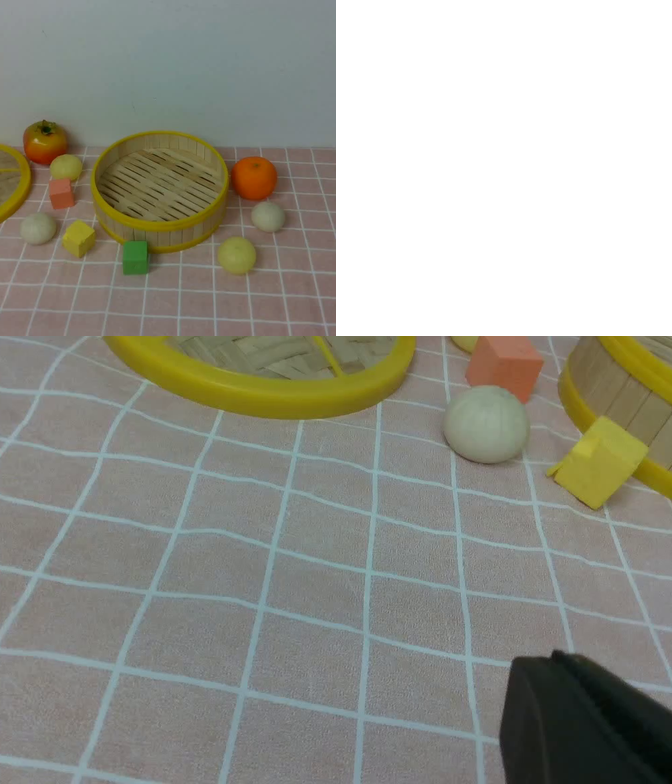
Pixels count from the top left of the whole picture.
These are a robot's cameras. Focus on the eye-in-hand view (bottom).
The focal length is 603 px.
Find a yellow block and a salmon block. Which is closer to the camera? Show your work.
Yellow block: pixel (599, 461), depth ≈ 34.8 cm
Salmon block: pixel (503, 365), depth ≈ 40.5 cm
Depths: 34.8 < 40.5
Closer to the camera: yellow block
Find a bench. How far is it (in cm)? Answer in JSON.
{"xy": [217, 604], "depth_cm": 26.0}
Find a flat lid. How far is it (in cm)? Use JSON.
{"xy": [257, 396], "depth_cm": 35.4}
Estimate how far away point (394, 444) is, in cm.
36.9
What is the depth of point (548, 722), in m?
0.093
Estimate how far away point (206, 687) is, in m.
0.232
